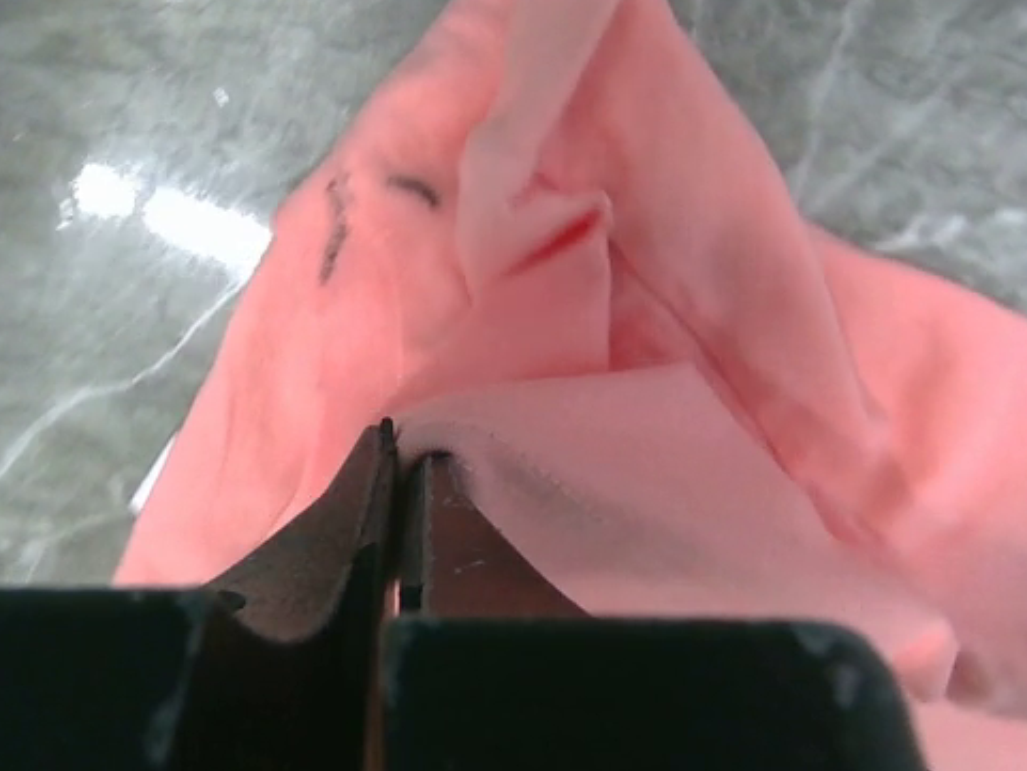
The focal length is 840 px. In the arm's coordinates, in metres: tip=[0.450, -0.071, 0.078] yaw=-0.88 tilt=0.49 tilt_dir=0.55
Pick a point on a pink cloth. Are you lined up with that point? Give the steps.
Pink cloth: pixel (549, 259)
Going straight down, the gripper lands at: (406, 343)
Gap right in the image ≈ 0.032 m
Gap up in the image ≈ 0.020 m
Image right, in the arm's axes = (cos(yaw), sin(yaw)) = (cos(-0.88), sin(-0.88)) = (0.637, -0.771)
Image up, in the arm's axes = (-sin(yaw), cos(yaw)) = (0.771, 0.637)
Move = gap right · image right + gap up · image up = 0.032 · (0.637, -0.771) + 0.020 · (0.771, 0.637) = (0.036, -0.012) m
New position = tip + move = (0.450, -0.071) + (0.036, -0.012) = (0.486, -0.083) m
Length of the move = √(0.036² + (-0.012)²) = 0.038 m
Lined up (within 0.02 m)? 0.038 ≥ 0.02, so no
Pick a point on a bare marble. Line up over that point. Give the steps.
Bare marble: pixel (60, 56)
Going straight down, the gripper lands at: (406, 343)
Gap right in the image ≈ -0.072 m
Gap up in the image ≈ 0.062 m
Image right, in the arm's axes = (cos(yaw), sin(yaw)) = (cos(-0.88), sin(-0.88)) = (0.637, -0.771)
Image up, in the arm's axes = (-sin(yaw), cos(yaw)) = (0.771, 0.637)
Move = gap right · image right + gap up · image up = -0.072 · (0.637, -0.771) + 0.062 · (0.771, 0.637) = (0.002, 0.095) m
New position = tip + move = (0.450, -0.071) + (0.002, 0.095) = (0.452, 0.024) m
Length of the move = √(0.002² + 0.095²) = 0.095 m
Lined up already (within 0.02 m)? 0.095 ≥ 0.02, so no
